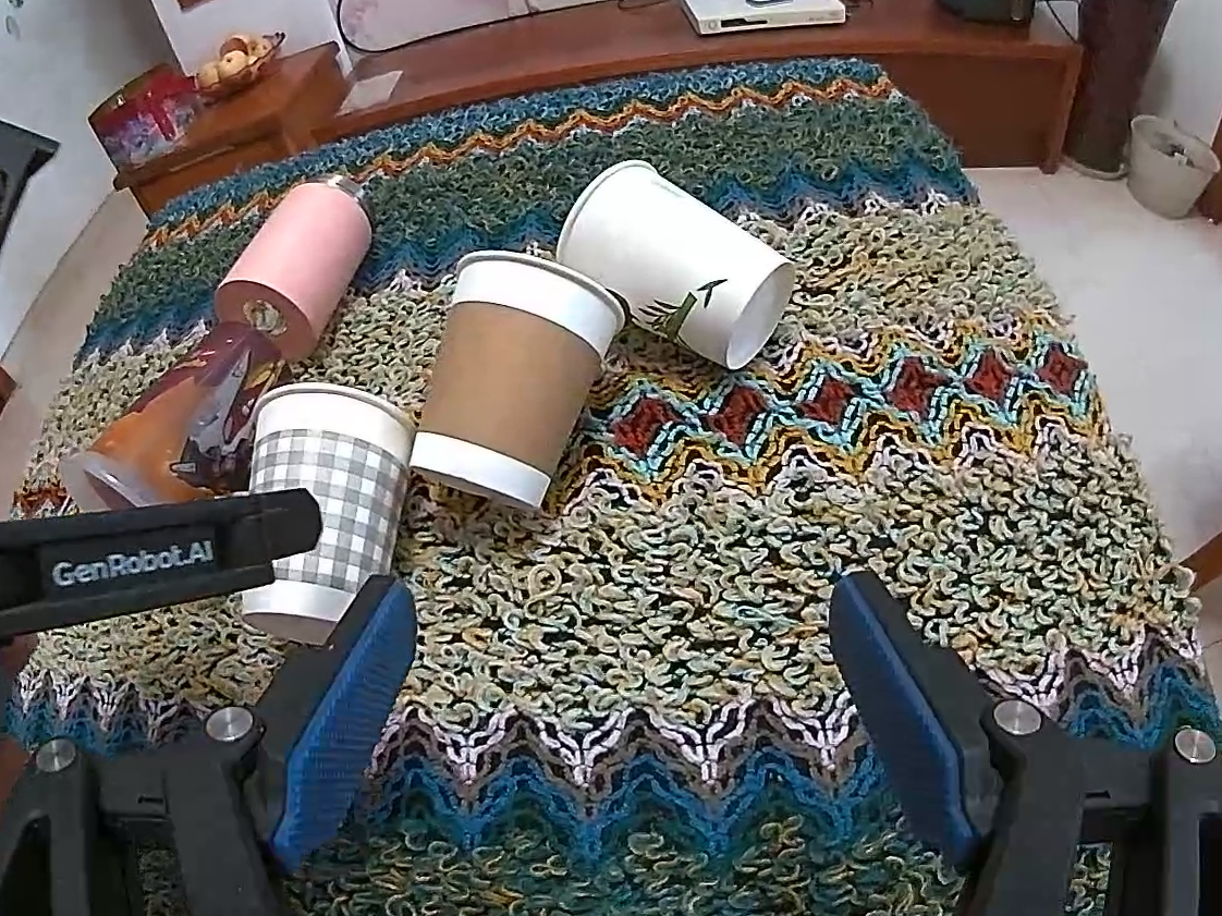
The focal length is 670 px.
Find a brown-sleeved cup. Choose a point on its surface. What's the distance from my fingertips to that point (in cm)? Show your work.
Where the fingertips would meet: at (630, 589), depth ≈ 12.9 cm
Brown-sleeved cup: at (518, 371), depth ≈ 23.4 cm
Forward = object depth - fingertip depth = 23.4 - 12.9 = 10.5 cm
Right of the fingertips ≈ -3.8 cm
Down from the fingertips ≈ -4.8 cm
Distance = √(forward² + right² + down²) = √(10.5² + (-3.8)² + (-4.8)²) = 12.2 cm
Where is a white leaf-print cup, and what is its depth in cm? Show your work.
Position in the image: (676, 279)
Edge pixels: (636, 321), (712, 210)
Size in pixels = √((712 - 636)² + (321 - 210)²) = 135 px
Real size ≈ 5.6 cm
Depth = focal length × real size / size in pixels = 670 × 5.6 / 135 = 27.8 cm
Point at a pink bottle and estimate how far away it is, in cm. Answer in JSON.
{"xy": [301, 273], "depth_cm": 31.6}
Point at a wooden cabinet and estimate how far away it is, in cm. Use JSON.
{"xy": [721, 48], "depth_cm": 116.4}
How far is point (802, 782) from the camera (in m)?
0.188
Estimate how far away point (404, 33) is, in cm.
145.8
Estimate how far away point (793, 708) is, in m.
0.202
